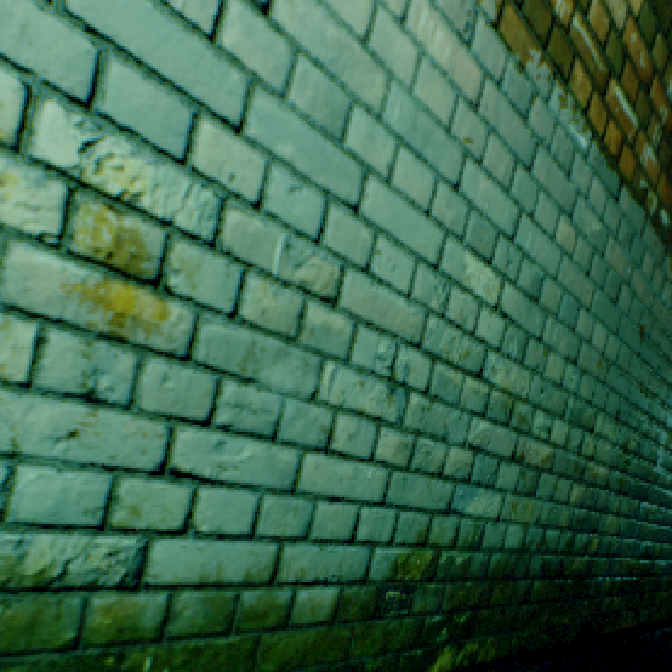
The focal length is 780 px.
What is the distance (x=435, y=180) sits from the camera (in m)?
1.80

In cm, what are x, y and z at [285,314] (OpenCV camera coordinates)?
(-8, -3, 148)

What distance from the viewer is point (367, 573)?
5.74 ft

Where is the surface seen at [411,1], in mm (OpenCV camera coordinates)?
(165, -625, 1667)

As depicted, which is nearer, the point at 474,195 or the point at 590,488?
the point at 474,195

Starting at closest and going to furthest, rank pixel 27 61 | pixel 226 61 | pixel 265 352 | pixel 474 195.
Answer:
1. pixel 27 61
2. pixel 226 61
3. pixel 265 352
4. pixel 474 195

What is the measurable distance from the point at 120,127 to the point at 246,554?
0.72 meters

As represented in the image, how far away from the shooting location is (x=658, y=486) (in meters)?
3.58

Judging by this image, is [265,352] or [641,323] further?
[641,323]

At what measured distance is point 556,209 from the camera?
89.6 inches

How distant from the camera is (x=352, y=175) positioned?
5.21 ft

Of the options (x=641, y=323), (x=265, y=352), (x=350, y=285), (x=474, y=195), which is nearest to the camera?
(x=265, y=352)

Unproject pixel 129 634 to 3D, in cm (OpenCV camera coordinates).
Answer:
(-33, 48, 127)

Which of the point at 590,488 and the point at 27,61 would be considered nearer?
the point at 27,61

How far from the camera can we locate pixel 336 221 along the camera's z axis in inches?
61.6

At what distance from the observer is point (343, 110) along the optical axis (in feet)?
5.09

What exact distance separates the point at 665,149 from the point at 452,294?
58.0 inches

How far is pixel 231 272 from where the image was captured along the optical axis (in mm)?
1380

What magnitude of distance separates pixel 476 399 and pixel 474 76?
29.9 inches

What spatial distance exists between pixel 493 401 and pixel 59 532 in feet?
4.17

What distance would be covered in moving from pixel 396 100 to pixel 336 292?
40cm

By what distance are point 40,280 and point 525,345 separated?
1.44 m

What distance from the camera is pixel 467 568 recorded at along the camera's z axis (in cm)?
212
